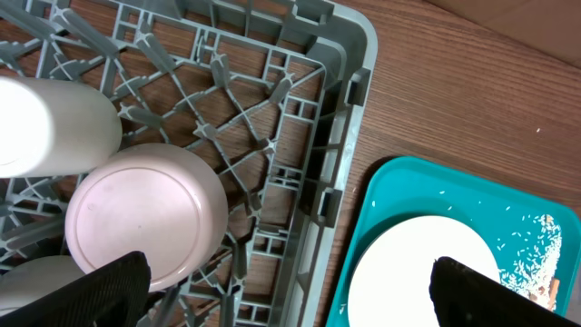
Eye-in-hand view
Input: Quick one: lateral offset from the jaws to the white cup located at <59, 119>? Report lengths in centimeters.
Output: left: 13.7 cm
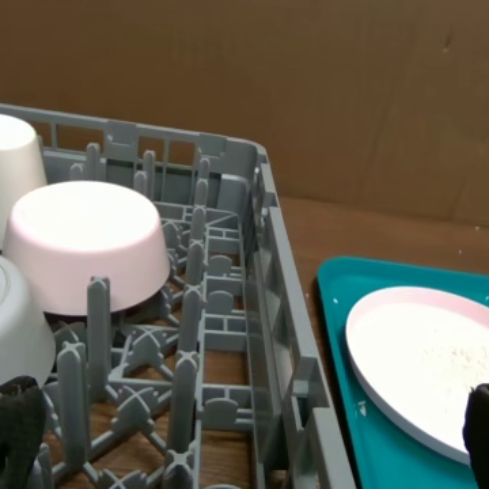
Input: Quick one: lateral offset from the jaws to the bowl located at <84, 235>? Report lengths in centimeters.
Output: left: 10.8 cm
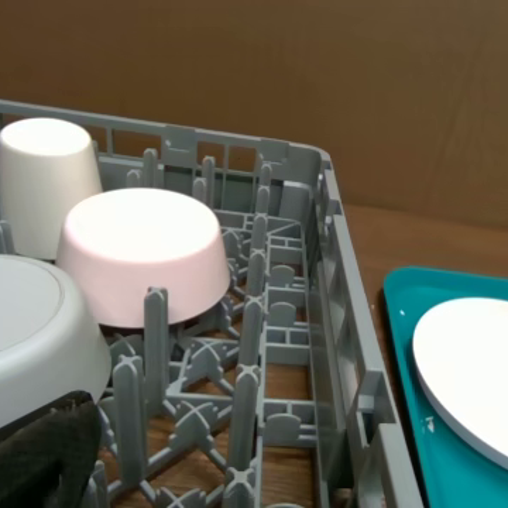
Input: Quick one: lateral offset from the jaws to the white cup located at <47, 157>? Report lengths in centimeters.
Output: left: 18.0 cm
